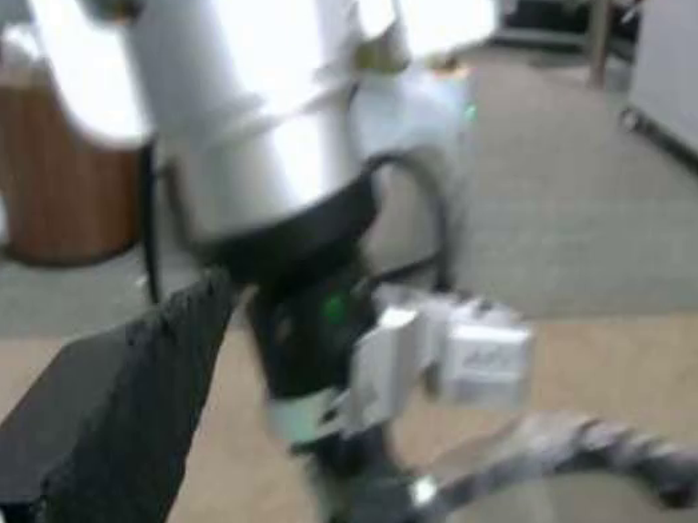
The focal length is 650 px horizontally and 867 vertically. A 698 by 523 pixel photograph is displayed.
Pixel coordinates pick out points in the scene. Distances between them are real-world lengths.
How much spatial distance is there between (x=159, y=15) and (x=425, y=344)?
0.121 meters

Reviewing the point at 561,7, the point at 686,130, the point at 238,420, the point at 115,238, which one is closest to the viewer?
the point at 238,420

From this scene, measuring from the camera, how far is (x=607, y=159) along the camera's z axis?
66.26 inches

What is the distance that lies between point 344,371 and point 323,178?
0.161ft

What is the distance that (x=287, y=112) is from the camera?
0.213 metres

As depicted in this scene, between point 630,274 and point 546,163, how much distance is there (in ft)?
1.774

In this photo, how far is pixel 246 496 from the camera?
73.0 cm

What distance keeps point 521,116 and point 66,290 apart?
1.381 m

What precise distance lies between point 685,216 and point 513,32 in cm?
155.4

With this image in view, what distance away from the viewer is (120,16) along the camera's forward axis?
217 millimetres

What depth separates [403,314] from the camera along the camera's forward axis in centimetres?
23.2

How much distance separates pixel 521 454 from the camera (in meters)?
0.232

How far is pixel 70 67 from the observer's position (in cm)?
21.4

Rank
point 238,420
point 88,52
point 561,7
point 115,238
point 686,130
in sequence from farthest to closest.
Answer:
point 561,7, point 686,130, point 115,238, point 238,420, point 88,52

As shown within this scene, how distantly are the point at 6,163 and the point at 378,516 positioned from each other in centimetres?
104.9

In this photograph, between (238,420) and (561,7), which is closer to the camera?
(238,420)

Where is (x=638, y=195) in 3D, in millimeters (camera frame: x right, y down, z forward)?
(692, -121, 1475)

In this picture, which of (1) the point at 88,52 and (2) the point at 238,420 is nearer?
(1) the point at 88,52

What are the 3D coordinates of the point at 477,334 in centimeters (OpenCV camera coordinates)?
(4.9, 2.1, 24.4)

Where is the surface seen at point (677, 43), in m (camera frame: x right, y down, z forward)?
(0.877, -0.441, 1.642)

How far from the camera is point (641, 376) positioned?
90.5 centimetres

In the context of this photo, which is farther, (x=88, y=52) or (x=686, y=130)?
(x=686, y=130)

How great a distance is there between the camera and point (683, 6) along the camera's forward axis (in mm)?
1611
